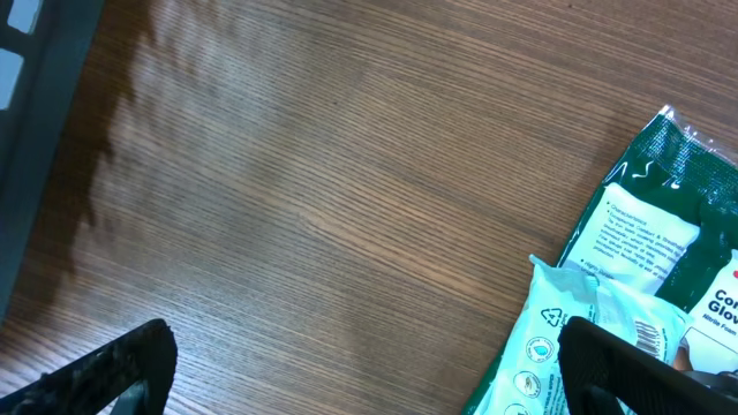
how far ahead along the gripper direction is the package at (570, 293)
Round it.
7 cm.
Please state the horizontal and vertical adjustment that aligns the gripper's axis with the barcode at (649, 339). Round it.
14 cm to the right, 7 cm down.
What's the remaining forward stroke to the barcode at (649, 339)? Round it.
6 cm.
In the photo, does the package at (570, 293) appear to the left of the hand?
No.
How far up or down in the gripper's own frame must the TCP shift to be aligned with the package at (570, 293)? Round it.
4 cm down.
